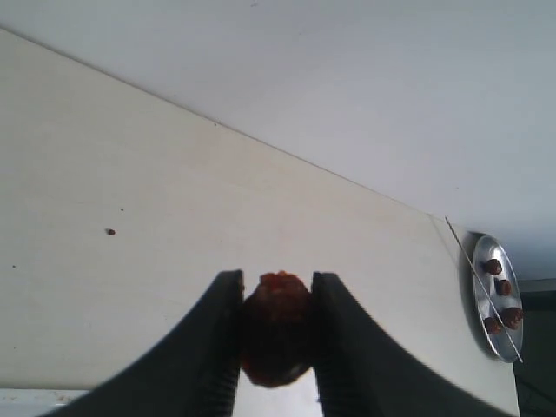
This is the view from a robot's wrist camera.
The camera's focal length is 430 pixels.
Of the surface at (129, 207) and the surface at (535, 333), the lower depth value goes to the surface at (129, 207).
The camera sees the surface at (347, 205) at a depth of 19.4 inches.
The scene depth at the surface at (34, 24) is 10.7 inches.
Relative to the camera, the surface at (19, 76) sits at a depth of 10.5 inches.
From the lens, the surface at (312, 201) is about 17.6 inches away.
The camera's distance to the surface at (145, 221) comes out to 12.0 inches.
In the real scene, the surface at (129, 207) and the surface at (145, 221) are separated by 0.6 inches, point to point.
